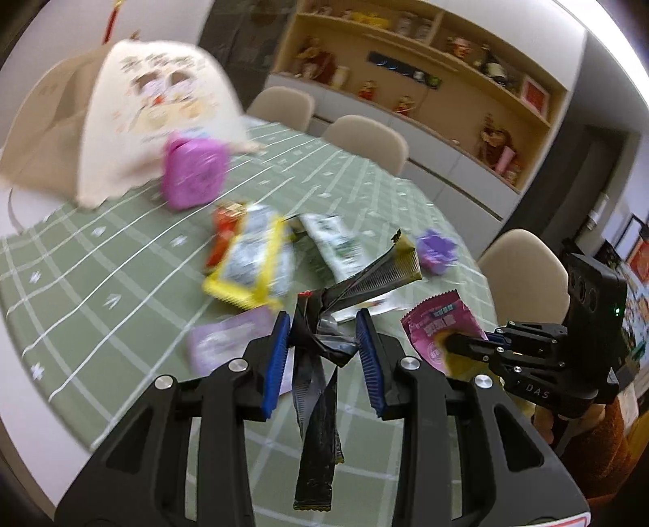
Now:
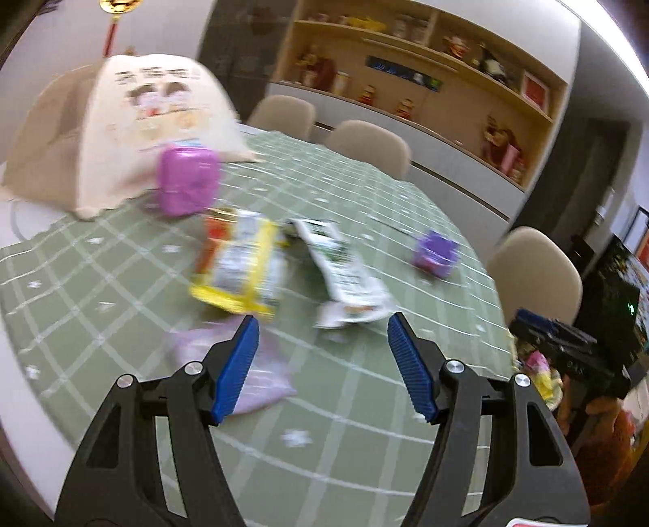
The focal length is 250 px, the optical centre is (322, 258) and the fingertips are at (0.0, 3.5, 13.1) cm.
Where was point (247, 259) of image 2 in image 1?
[259, 253]
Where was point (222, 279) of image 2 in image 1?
[234, 273]
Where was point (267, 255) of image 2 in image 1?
[277, 249]
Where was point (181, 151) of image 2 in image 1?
[188, 142]
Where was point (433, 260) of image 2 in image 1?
[431, 258]
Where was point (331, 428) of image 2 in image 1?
[341, 417]
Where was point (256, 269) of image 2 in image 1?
[268, 264]
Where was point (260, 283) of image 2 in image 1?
[272, 277]
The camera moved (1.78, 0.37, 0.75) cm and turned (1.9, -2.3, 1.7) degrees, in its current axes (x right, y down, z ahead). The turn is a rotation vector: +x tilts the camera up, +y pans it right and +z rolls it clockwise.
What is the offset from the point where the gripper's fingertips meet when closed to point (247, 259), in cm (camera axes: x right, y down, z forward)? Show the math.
Same point in image 1: (259, 253)
Lens distortion: small
Corrected for the turn = (259, 253) rotated by (-1.9, 2.3, -1.7) degrees = (270, 263)
Disparity in x = 270 - 247 = 23 px
Pixels from centre = 270 - 322 = -52 px
Depth = (focal length * move right - pixels from centre * move ahead) / disparity = (250 * 1.78 - (-52) * 0.75) / 23 = (445 - (-39)) / 23 = 484 / 23 = 21.0 cm
Right of the camera ~ -6.5 cm
Down from the camera ~ 0.0 cm
From the fingertips = (right, down, depth) - fingertips = (-6.5, 0.0, 21.0) - (0.0, 3.5, 13.1) = (-6.5, -3.5, 7.9) cm
Would the fingertips close on that exact spot? no
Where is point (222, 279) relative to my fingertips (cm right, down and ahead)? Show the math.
Same point in image 1: (234, 273)
Lens distortion: too large to triangulate
Depth by eye ~ 19.2 cm
Right of the camera ~ -8.2 cm
Down from the camera ~ 1.7 cm
From the fingertips = (right, down, depth) - fingertips = (-8.2, 1.7, 19.2) - (0.0, 3.5, 13.1) = (-8.2, -1.8, 6.1) cm
Would the fingertips close on that exact spot? no
